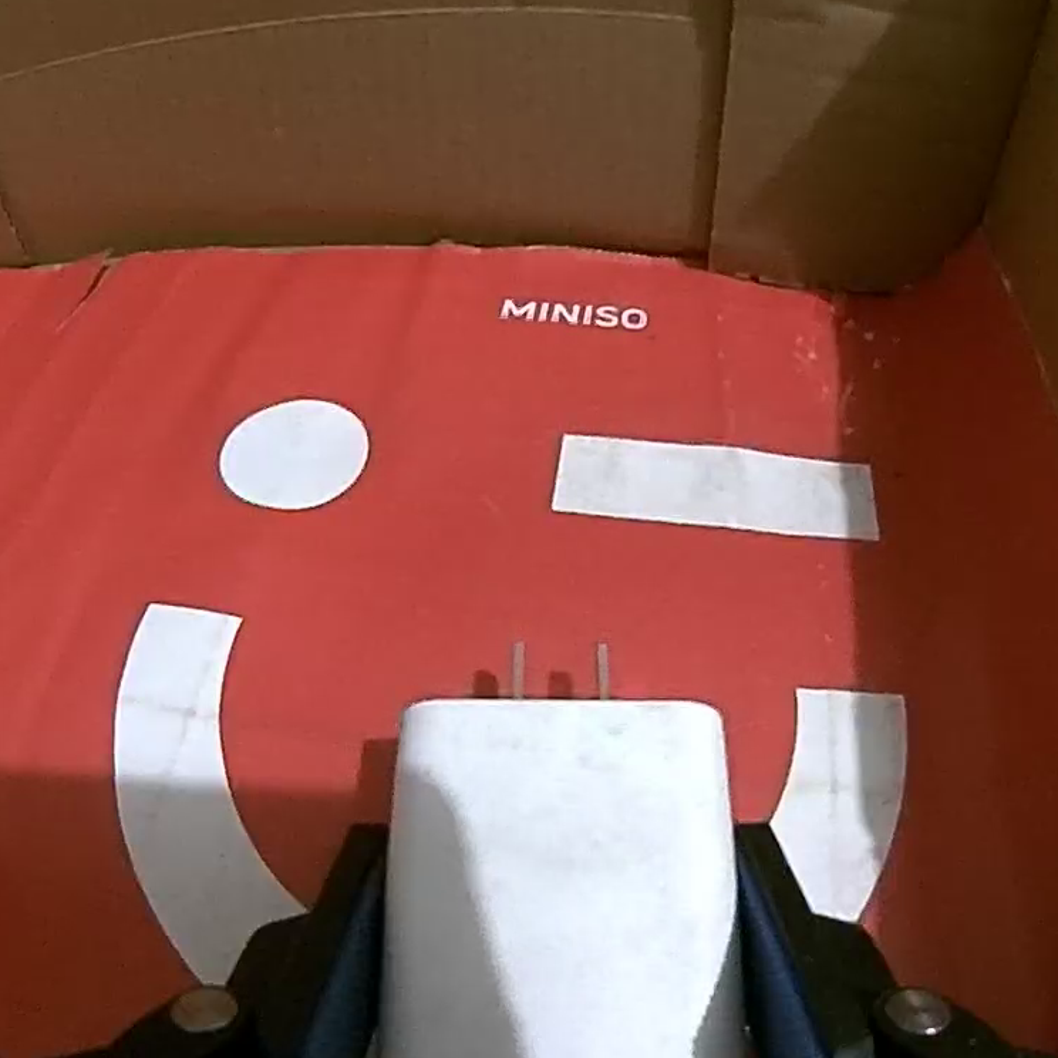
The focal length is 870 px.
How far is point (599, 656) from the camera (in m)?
0.15
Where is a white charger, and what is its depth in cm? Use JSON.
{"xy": [562, 919], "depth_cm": 9.8}
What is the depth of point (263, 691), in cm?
14.5
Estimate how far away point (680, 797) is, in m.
0.11
